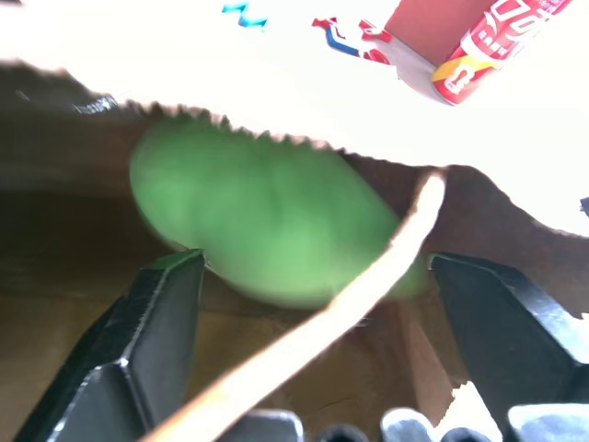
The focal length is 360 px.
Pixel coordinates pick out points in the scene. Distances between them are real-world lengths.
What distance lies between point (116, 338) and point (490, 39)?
0.46 metres

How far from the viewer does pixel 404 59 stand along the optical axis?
454 millimetres

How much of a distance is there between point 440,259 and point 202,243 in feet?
0.22

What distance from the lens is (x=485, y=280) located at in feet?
0.26

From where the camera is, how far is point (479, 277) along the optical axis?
0.265 feet

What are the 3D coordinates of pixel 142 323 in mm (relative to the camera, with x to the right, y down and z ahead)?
(-26, 18, 63)

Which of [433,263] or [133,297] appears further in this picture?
[433,263]

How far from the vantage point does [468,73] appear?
16.31 inches

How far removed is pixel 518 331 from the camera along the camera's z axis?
6.9cm

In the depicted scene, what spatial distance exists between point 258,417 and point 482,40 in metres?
0.45

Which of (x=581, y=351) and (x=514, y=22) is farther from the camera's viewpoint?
(x=514, y=22)

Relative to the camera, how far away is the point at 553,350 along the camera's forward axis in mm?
61

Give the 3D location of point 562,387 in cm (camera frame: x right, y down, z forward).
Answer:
(4.6, 2.8, 6.0)

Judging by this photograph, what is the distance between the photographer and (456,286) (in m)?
0.09

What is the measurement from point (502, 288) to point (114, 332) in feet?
0.24

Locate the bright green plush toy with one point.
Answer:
(267, 215)

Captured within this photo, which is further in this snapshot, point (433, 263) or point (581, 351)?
point (433, 263)

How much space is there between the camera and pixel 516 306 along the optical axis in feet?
0.23
